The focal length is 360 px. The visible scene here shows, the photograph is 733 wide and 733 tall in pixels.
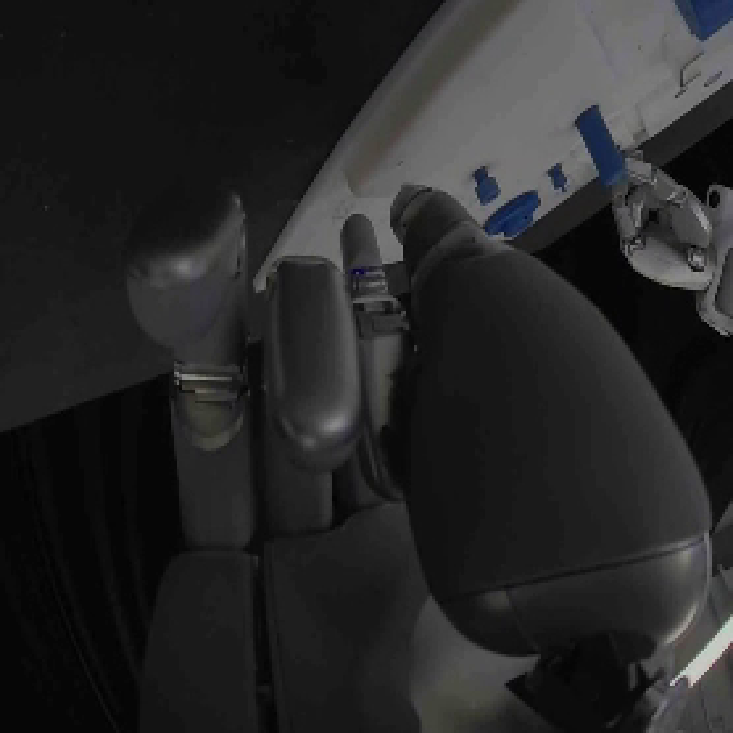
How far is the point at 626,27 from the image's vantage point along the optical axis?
10.3cm

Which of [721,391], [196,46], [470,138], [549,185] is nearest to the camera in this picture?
[196,46]

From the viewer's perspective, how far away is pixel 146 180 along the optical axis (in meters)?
0.111

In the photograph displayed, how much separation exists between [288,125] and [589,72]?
0.131 meters

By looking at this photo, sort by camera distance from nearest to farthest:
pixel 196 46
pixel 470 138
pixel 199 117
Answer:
pixel 196 46 → pixel 199 117 → pixel 470 138

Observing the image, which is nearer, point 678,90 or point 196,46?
point 196,46

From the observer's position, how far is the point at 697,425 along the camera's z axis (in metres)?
0.911

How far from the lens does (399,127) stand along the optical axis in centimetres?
11.3

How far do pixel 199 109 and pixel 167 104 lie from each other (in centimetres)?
1.0

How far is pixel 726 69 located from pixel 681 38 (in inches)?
7.16

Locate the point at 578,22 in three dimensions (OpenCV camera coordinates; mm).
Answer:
(69, -93, 81)

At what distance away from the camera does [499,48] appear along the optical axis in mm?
86

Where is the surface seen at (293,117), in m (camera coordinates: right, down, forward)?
(-0.029, -0.070, 0.114)

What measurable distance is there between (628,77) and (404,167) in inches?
6.60

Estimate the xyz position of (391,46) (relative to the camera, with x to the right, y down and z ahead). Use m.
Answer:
(0.005, -0.085, 0.098)

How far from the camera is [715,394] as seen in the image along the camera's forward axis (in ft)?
2.830

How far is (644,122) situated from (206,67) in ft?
1.134

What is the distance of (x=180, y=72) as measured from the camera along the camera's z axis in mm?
81

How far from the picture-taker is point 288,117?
0.372 ft

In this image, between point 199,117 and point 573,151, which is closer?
point 199,117

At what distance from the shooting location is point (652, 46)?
120 millimetres

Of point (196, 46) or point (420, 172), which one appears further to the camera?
point (420, 172)
